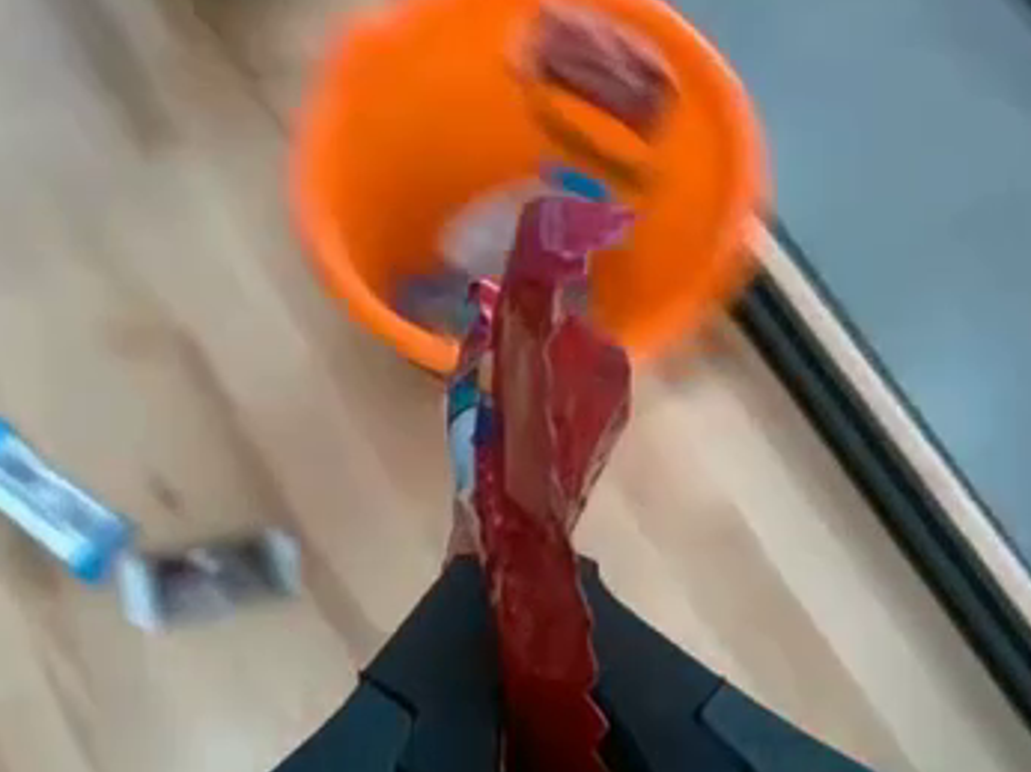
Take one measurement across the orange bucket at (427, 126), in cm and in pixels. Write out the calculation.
Physical size: about 16.8 cm
Edge pixels: (294, 180), (761, 145)
Size in pixels = sqrt((761 - 294)^2 + (180 - 145)^2) = 468 px
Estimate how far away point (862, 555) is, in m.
0.45
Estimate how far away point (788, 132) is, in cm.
145.8
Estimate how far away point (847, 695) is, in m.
0.43
